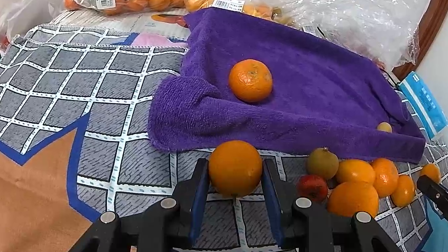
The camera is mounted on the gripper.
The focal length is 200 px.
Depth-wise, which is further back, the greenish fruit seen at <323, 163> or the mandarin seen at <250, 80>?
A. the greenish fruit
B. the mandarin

B

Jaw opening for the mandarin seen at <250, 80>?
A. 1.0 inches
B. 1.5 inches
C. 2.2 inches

B

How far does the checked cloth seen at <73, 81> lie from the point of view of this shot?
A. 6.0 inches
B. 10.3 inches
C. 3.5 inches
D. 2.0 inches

A

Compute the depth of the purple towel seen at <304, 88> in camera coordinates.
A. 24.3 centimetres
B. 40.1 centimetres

A

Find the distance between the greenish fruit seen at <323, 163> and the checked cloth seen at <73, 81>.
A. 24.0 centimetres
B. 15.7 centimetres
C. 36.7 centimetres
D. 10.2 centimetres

A

